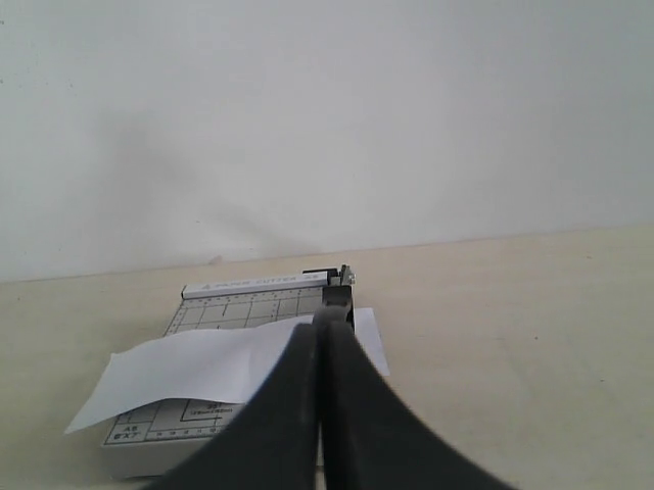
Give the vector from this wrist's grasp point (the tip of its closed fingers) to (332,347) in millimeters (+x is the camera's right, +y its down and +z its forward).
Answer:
(2, -8, -18)

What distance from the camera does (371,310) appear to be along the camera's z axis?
21.75 inches

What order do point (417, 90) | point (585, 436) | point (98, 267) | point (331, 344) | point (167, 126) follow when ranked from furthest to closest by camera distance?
point (98, 267) > point (167, 126) > point (417, 90) > point (585, 436) > point (331, 344)

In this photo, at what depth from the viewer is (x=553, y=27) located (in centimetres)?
57.1

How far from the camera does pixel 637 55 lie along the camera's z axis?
57.7 centimetres

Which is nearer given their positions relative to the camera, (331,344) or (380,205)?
(331,344)

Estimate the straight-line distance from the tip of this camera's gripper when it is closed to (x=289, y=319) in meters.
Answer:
0.382

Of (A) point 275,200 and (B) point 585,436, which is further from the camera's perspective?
(A) point 275,200

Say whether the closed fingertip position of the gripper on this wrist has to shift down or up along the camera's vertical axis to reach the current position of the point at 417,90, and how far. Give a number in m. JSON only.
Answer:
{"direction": "up", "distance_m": 0.187}

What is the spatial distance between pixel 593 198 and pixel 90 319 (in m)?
0.648

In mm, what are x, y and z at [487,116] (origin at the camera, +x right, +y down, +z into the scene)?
(202, -122, 617)

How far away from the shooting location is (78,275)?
75.2 cm

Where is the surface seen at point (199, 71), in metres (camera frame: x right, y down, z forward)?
(-0.149, -0.177, 0.619)

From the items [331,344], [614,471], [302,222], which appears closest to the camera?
[331,344]

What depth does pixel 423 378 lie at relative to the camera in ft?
1.482

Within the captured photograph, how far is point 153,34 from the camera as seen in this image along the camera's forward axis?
60.6cm

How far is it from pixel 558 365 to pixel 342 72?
0.388 metres

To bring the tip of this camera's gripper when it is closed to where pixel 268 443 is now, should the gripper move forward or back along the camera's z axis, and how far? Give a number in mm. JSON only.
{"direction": "back", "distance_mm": 51}

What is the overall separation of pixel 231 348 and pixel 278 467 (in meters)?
0.419

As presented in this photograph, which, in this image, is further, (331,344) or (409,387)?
(409,387)

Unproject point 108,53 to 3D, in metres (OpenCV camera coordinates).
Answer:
(-0.259, -0.199, 0.619)

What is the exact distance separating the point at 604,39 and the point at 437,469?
2.084 feet

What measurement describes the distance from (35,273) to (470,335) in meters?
0.628

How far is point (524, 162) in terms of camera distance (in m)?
0.638

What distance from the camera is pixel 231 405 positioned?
39.7 cm

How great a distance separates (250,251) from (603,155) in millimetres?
473

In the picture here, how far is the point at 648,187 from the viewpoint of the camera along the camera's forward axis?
2.101ft
